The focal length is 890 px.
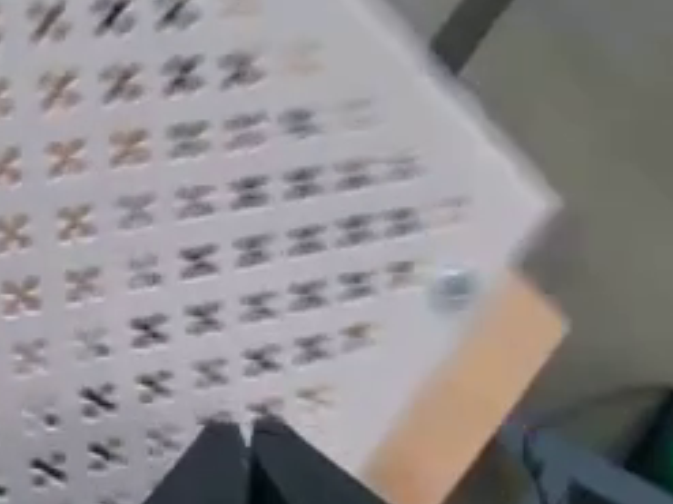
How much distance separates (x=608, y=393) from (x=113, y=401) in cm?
168.6

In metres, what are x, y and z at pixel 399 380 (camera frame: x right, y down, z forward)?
(0.013, 0.028, 0.193)

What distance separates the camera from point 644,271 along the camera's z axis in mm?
1723

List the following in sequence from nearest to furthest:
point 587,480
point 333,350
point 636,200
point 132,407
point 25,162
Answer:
point 25,162, point 132,407, point 333,350, point 587,480, point 636,200

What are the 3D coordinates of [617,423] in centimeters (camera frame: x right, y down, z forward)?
(51.9, 33.0, 177.6)

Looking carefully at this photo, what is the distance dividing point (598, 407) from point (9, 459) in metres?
1.689

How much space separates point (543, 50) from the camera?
147.9 cm

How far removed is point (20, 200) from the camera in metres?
0.143

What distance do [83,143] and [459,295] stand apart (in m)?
0.089

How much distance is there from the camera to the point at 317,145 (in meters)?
0.171

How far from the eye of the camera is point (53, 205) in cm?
14.6

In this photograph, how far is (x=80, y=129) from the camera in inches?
5.74

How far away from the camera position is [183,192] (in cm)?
15.8

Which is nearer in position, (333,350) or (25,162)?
(25,162)

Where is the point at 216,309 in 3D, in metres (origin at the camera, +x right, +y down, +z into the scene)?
(-0.023, 0.011, 0.167)

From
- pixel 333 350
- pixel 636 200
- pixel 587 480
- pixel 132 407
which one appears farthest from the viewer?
pixel 636 200

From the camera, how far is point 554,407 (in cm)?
167.2

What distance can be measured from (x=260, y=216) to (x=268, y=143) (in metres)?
0.014

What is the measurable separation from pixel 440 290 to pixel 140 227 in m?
0.069

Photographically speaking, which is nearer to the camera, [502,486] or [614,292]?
[502,486]

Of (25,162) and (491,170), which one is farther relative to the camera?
(491,170)

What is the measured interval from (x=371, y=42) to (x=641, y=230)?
1606 mm

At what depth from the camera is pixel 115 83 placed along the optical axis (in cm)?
14.8
